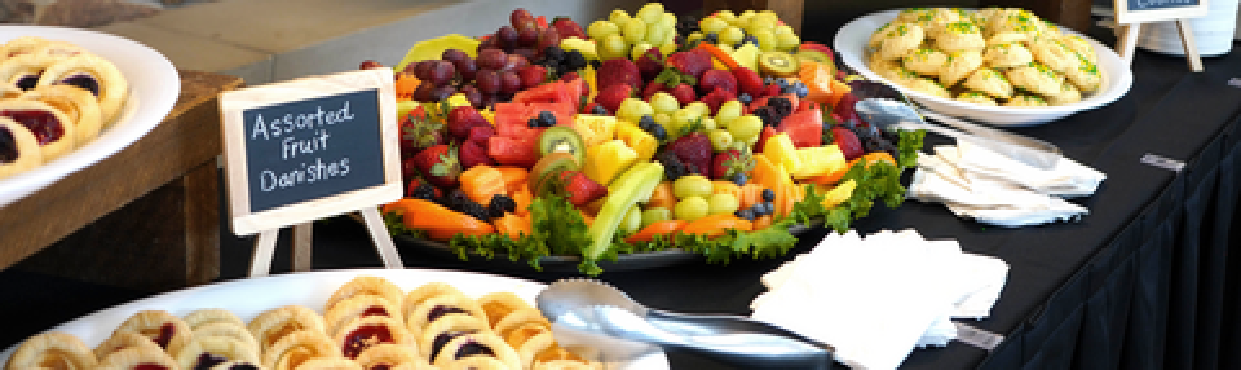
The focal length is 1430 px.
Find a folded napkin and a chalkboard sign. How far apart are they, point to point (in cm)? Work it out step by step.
Folded napkin: pixel (1001, 187), depth ≈ 155.3 cm
Chalkboard sign: pixel (311, 148), depth ≈ 115.0 cm
Gap in the image plane ≈ 66.1 cm
Depth gap = 155.3 − 115.0 = 40.3 cm
Straight-line distance = √(gap in the image plane² + depth gap²) = √(66.1² + 40.3²) = 77.4 cm
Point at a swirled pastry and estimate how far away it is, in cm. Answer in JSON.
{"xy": [159, 329], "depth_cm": 107.6}
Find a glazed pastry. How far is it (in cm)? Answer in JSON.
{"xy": [91, 81], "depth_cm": 101.3}
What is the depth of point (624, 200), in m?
1.347
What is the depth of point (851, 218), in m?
1.458
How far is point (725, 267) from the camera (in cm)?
137.7
